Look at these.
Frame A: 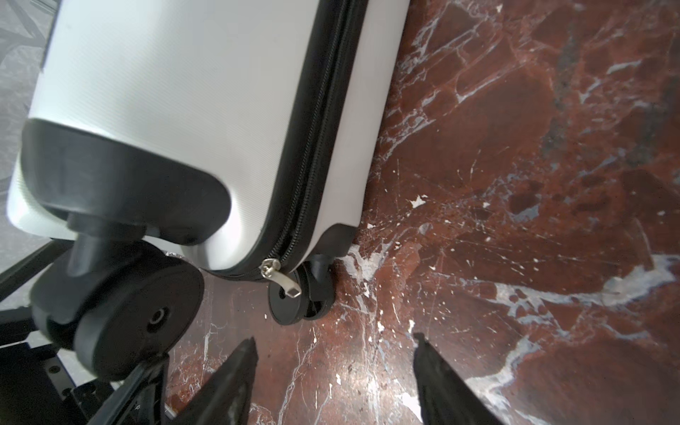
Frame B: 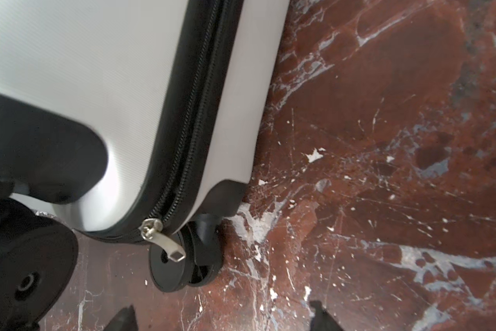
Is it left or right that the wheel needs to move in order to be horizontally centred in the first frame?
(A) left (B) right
(B)
